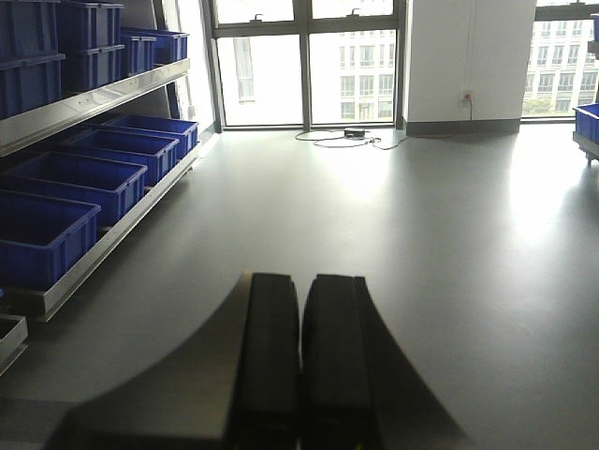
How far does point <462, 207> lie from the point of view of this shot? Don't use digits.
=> Two hundred fifty-nine centimetres
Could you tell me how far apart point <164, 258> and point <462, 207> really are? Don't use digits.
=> One hundred sixty-four centimetres
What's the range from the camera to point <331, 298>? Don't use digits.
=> Eleven centimetres
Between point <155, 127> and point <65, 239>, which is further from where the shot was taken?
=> Point <155, 127>
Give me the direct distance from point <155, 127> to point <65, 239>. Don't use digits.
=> One hundred sixty-eight centimetres
